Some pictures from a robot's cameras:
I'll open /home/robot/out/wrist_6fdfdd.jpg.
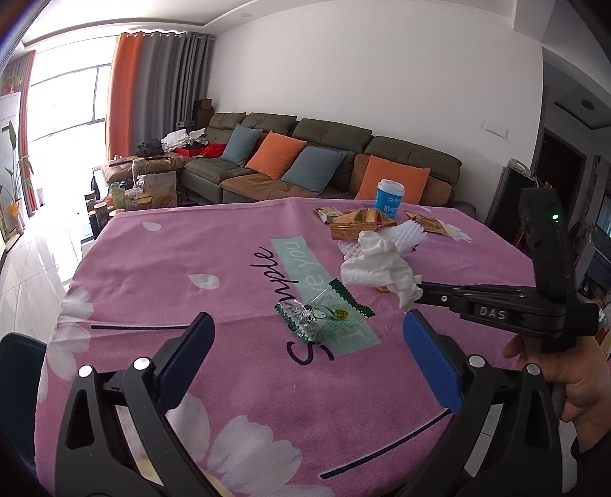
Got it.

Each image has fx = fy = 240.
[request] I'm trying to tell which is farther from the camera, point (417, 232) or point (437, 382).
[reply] Point (417, 232).
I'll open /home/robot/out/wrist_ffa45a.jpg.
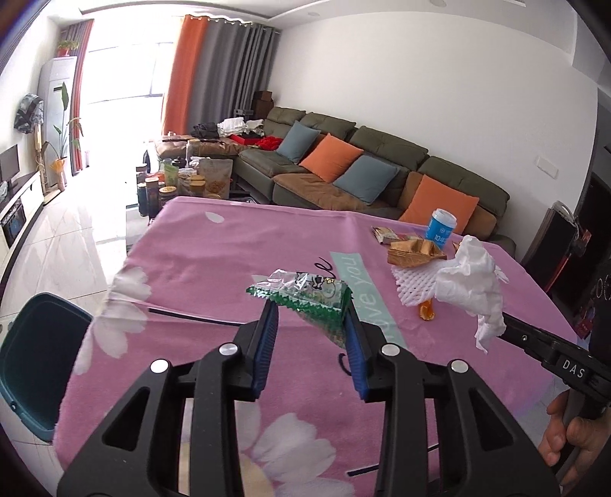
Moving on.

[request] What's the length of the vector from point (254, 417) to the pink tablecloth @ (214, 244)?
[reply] About 22.5 cm.
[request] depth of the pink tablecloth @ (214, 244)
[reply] About 30.0 cm.
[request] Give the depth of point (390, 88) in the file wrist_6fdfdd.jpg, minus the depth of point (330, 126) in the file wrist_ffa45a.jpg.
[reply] -59.9 cm.
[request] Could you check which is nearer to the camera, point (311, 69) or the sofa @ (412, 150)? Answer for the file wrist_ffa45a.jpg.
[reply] The sofa @ (412, 150).
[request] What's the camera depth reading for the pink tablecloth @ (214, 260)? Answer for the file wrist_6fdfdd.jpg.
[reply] About 26.9 cm.
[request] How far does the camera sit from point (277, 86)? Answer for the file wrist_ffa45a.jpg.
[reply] About 302.3 cm.
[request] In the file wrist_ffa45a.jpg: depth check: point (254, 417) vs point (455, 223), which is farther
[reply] Point (455, 223).
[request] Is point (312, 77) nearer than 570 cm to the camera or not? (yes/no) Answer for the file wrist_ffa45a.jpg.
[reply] Yes.
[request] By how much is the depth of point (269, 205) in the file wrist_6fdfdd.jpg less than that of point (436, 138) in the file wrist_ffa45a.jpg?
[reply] 112.9 cm.
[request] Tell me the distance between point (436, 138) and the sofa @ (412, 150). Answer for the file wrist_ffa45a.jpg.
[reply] About 27.3 cm.
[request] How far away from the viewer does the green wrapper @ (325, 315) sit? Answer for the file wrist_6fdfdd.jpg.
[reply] About 20.8 cm.
